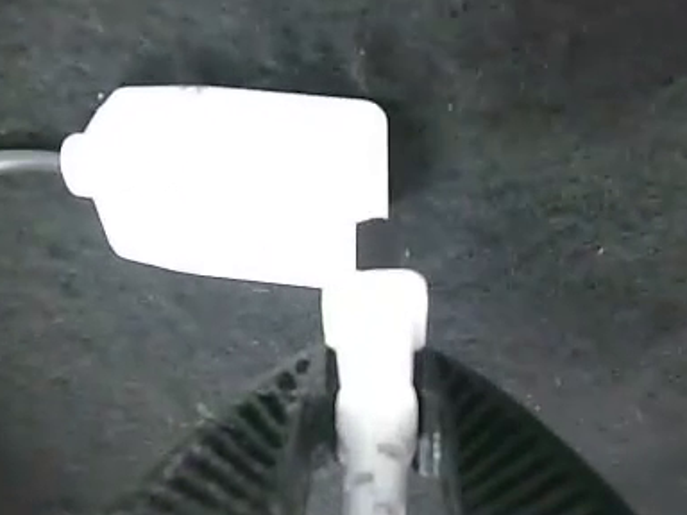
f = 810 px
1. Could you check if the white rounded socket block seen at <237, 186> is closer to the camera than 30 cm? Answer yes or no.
yes
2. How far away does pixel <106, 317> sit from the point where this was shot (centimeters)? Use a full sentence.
From the lens, pixel <106, 317> is about 18.7 cm away.
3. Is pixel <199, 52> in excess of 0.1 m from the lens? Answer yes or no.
yes
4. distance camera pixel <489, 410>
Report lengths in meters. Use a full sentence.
The camera sees pixel <489, 410> at a depth of 0.113 m.
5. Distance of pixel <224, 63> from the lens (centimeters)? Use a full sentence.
The camera is separated from pixel <224, 63> by 13.9 cm.
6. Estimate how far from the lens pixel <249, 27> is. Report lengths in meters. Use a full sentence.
The estimated depth of pixel <249, 27> from the camera is 0.134 m.
